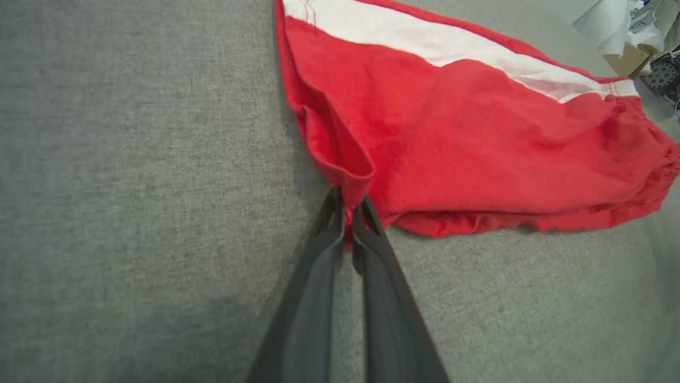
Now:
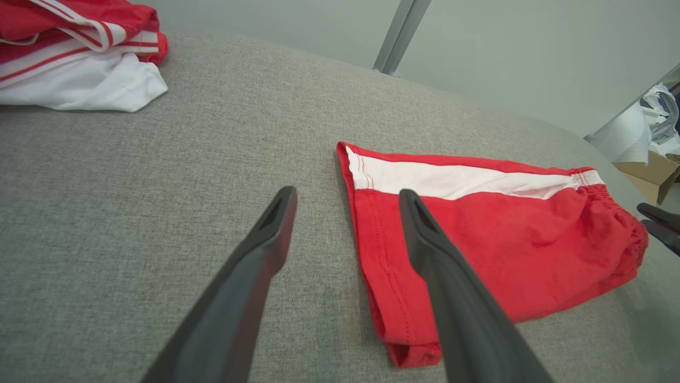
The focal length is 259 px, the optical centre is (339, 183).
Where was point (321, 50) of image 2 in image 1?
out of view
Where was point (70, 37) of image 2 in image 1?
out of view
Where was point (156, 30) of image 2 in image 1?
out of view
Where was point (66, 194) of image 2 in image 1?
out of view
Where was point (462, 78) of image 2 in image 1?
out of view
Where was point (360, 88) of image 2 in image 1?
out of view
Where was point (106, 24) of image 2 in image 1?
out of view
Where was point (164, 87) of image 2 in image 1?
out of view
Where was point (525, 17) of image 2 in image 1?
out of view
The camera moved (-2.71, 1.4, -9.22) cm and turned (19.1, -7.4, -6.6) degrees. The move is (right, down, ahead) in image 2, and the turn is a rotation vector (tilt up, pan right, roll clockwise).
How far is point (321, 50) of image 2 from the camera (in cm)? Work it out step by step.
Same point in image 1: out of view, so can't triangulate
Estimated depth ~ 60.3 cm
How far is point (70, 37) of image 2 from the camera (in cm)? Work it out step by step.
Same point in image 1: out of view, so can't triangulate
Estimated depth ~ 15.9 cm
